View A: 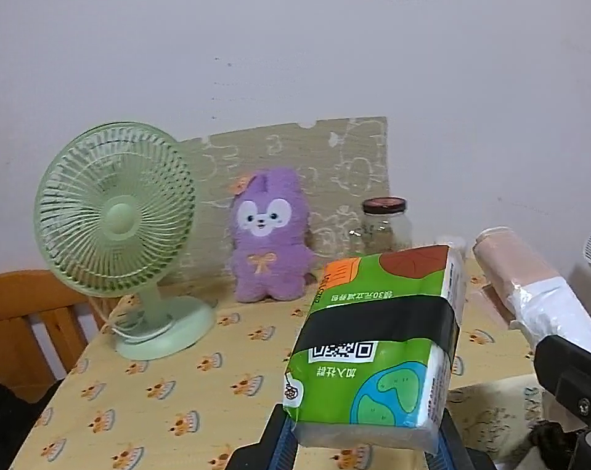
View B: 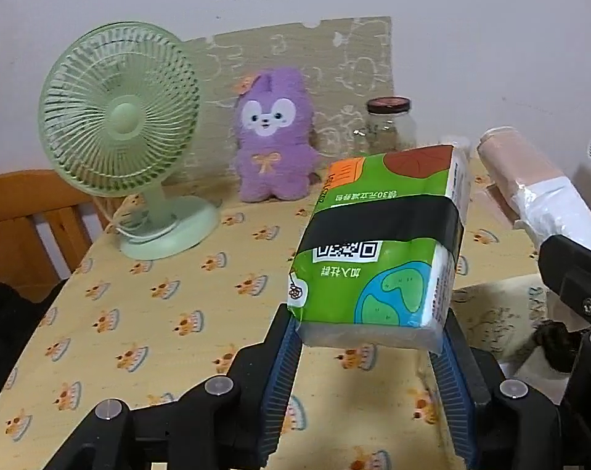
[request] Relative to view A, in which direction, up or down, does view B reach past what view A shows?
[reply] Down
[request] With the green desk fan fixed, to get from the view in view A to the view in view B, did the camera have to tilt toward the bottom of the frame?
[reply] Yes
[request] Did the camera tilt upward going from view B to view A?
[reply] Yes
